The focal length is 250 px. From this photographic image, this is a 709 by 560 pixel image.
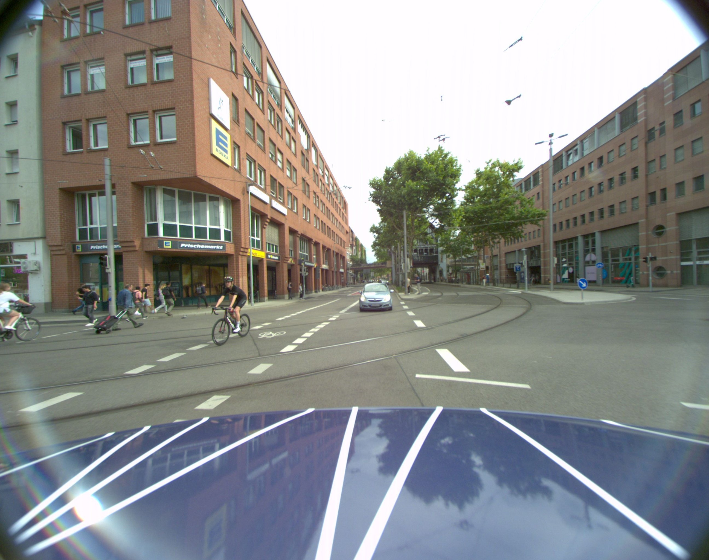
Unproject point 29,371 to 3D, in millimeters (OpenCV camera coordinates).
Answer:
(-6857, 1858, 5230)

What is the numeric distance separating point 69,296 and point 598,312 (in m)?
27.8

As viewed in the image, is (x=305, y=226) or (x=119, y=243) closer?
(x=119, y=243)

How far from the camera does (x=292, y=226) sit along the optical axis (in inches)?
1037

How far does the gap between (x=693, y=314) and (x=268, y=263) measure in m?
27.0

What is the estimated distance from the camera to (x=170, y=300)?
42.5 feet

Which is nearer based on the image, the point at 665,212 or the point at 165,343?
the point at 165,343

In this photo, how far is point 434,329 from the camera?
8.45 m

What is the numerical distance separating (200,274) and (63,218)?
7.60 metres

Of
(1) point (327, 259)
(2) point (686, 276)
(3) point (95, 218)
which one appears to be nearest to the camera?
(3) point (95, 218)

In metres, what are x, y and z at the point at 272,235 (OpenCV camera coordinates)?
(-7.82, -4.38, 23.27)

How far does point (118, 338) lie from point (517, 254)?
59.3 m

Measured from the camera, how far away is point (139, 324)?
11601 mm

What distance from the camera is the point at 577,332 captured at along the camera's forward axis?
24.1 feet

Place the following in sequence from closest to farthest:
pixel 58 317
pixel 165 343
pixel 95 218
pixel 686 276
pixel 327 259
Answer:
pixel 165 343, pixel 58 317, pixel 95 218, pixel 686 276, pixel 327 259

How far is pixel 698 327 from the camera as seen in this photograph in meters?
7.33

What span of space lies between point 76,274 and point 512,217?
1537 inches

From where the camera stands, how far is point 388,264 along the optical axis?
71.2 meters

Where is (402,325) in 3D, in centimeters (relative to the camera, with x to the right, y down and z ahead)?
(171, 156, 908)

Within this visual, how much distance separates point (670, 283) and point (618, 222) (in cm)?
859

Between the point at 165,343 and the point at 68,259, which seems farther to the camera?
the point at 68,259

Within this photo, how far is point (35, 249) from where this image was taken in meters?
14.7

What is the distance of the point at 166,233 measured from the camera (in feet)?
47.7
